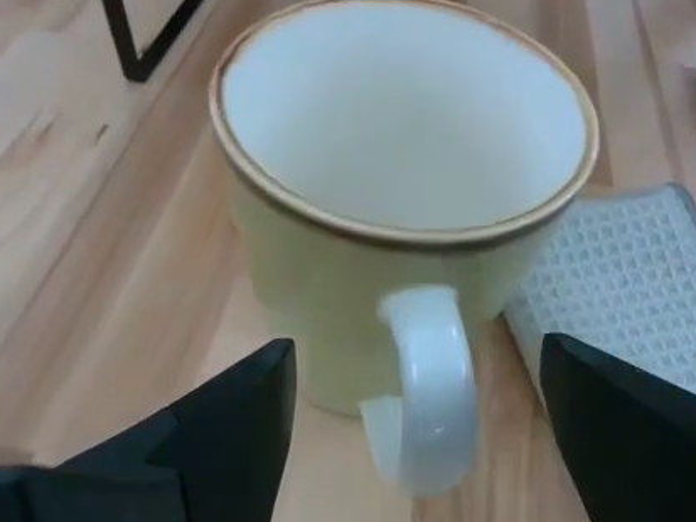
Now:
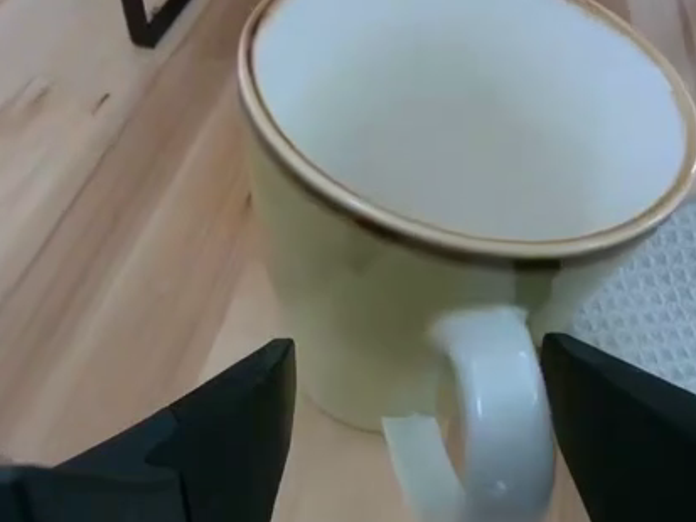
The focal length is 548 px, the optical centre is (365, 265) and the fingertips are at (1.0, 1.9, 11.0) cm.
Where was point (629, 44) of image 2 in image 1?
[536, 57]
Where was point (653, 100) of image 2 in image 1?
[555, 101]
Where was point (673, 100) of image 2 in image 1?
[575, 99]
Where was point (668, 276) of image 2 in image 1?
[620, 264]
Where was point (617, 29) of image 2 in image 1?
[527, 45]
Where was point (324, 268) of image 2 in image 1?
[294, 269]
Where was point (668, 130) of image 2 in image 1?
[570, 125]
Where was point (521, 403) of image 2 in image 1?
[451, 368]
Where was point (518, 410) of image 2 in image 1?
[449, 374]
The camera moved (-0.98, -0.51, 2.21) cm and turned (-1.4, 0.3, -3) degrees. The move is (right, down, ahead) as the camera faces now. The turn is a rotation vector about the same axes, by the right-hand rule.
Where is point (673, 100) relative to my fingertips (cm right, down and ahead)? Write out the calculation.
Same point in image 1: (575, 99)
Lens distortion: small
Corrected for the turn = (575, 99) rotated by (1.4, -0.3, 3) degrees = (582, 96)
Parallax in x = 582 − 673 = -91 px
Pixels from centre = 582 − 365 = 217 px
Depth = (focal length × move right − pixels from centre × move ahead) ÷ parallax = (548 × (-0.98) − 217 × 2.21) ÷ (-91) = (-537.04 − 479.57) ÷ (-91) = -1016.61 ÷ (-91) = 11.2 cm
Right of the camera = (x − centre x) × depth ÷ focal length = (673 − 365) × 11.2 ÷ 548 = 6.3 cm
Down from the camera = (y − centre y) × depth ÷ focal length = (100 − 265) × 11.2 ÷ 548 = -3.4 cm
From the fingertips = (right, down, depth) − fingertips = (6.3, -3.4, 11.2) − (1.0, 1.9, 11.0) = (5.3, -5.3, 0.2) cm
Would closing now pinch that exact spot? no
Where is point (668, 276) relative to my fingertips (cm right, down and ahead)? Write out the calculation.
Same point in image 1: (620, 264)
Lens distortion: small
Corrected for the turn = (620, 264) rotated by (1.4, -0.3, 3) degrees = (617, 264)
Parallax in x = 617 − 668 = -51 px
Pixels from centre = 617 − 365 = 252 px
Depth = (focal length × move right − pixels from centre × move ahead) ÷ parallax = (548 × (-0.98) − 252 × 2.21) ÷ (-51) = (-537.04 − 556.92) ÷ (-51) = -1093.96 ÷ (-51) = 21.5 cm
Right of the camera = (x − centre x) × depth ÷ focal length = (668 − 365) × 21.5 ÷ 548 = 11.9 cm
Down from the camera = (y − centre y) × depth ÷ focal length = (276 − 265) × 21.5 ÷ 548 = 0.4 cm
From the fingertips = (right, down, depth) − fingertips = (11.9, 0.4, 21.5) − (1.0, 1.9, 11.0) = (10.9, -1.5, 10.5) cm
Would closing now pinch that exact spot? no
